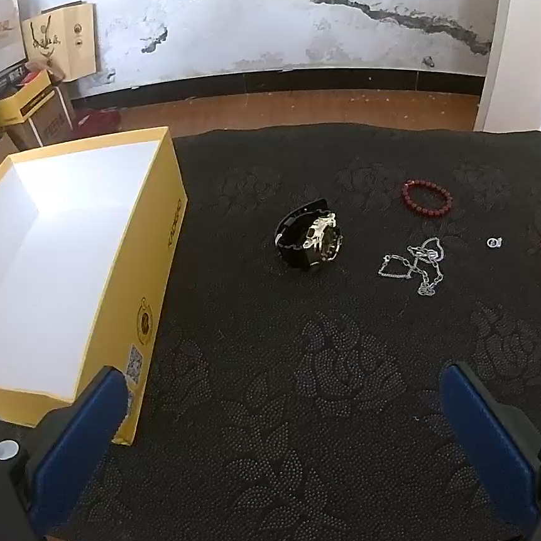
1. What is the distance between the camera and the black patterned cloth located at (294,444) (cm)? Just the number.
27.8
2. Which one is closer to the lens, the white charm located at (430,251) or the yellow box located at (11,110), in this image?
white charm
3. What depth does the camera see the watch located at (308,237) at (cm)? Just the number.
36.9
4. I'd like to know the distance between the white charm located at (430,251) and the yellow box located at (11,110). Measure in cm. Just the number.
140.7
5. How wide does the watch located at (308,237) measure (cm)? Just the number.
6.4
